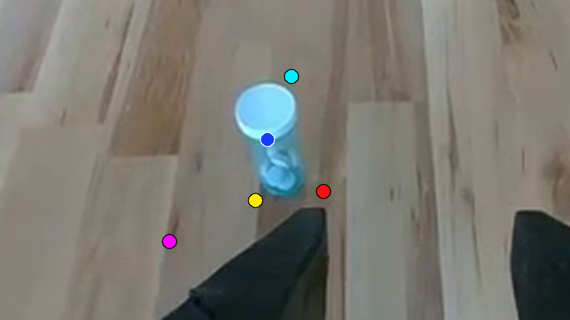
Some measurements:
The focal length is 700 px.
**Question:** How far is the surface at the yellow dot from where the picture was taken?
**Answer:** Approx. 35.8cm

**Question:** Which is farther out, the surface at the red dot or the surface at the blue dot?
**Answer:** The surface at the red dot

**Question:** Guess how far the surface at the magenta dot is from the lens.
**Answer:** Approx. 35.2cm

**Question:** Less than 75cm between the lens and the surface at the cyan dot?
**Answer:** Yep

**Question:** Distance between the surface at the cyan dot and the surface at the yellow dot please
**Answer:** Approx. 7.9cm

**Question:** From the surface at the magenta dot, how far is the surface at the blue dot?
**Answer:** Approx. 8.1cm

